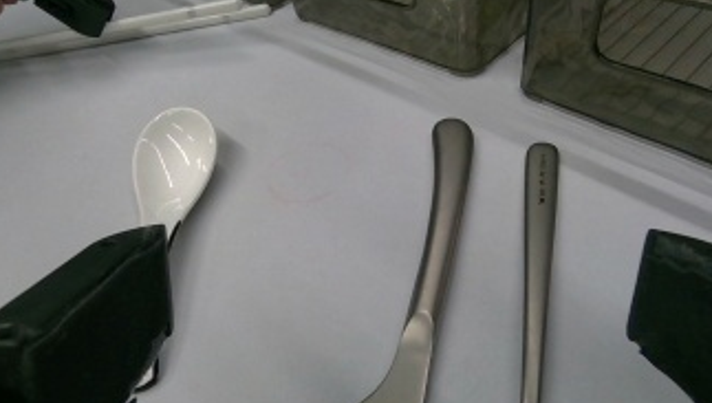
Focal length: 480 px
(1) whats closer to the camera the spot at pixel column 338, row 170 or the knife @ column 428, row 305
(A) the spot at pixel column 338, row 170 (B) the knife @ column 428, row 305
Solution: (B)
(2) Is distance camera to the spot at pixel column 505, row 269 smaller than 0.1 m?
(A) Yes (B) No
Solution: (B)
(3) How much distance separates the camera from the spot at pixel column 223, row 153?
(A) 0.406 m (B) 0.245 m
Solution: (B)
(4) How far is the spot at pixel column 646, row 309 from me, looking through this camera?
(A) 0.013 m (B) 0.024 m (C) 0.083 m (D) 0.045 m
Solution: (C)
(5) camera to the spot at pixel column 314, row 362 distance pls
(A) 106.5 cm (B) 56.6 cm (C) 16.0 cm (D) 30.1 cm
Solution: (C)
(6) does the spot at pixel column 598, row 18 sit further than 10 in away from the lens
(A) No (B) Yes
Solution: (A)
